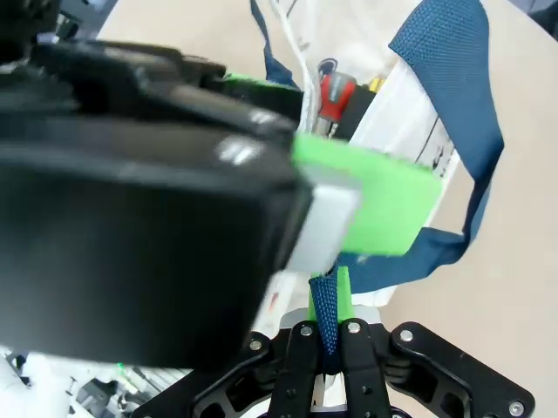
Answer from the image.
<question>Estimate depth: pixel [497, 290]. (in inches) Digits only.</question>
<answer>12.3</answer>
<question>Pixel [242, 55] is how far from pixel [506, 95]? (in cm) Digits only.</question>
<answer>33.6</answer>
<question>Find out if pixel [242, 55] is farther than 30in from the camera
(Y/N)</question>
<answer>N.</answer>
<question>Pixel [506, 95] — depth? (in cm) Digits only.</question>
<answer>29.6</answer>
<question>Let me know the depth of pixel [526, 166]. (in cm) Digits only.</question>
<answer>29.5</answer>
